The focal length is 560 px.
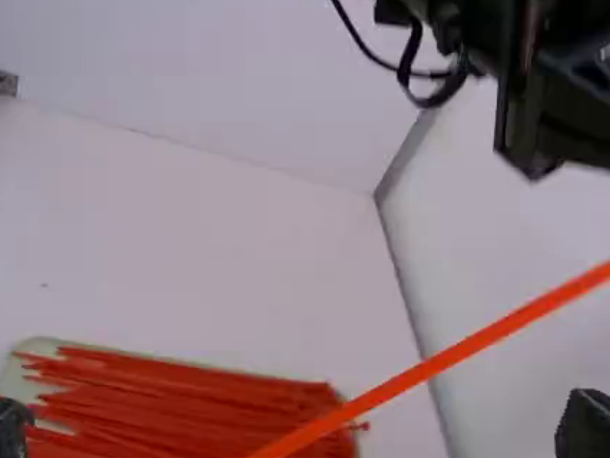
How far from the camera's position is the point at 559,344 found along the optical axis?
23.55 inches

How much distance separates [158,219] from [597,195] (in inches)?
21.30

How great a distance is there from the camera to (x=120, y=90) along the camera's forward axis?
2.786 feet

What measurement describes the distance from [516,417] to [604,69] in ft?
1.71

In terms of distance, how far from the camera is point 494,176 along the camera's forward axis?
0.76 meters

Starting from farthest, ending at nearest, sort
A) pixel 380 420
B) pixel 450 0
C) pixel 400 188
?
1. pixel 400 188
2. pixel 380 420
3. pixel 450 0

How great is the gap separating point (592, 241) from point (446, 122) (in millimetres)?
369

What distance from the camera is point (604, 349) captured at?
0.55m

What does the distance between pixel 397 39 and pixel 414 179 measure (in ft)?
0.77

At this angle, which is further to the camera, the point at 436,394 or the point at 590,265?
the point at 436,394

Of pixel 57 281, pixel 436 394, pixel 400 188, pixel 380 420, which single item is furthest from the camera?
pixel 400 188

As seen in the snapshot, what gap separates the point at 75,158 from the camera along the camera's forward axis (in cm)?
79.1

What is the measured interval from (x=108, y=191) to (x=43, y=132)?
5.70 inches

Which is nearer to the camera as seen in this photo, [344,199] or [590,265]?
[590,265]

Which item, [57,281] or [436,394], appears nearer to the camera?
[57,281]

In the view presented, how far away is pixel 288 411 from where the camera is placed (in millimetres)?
616

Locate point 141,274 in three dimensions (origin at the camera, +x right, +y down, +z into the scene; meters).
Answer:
(-0.202, 0.055, 0.687)

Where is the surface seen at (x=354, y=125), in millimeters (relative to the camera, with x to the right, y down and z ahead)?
(82, -174, 938)

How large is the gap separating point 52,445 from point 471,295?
0.52 meters

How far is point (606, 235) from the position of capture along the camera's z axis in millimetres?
578

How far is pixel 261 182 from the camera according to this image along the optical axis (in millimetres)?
935

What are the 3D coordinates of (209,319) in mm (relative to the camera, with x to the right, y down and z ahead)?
(-115, 110, 679)

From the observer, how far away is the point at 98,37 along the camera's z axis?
794 millimetres
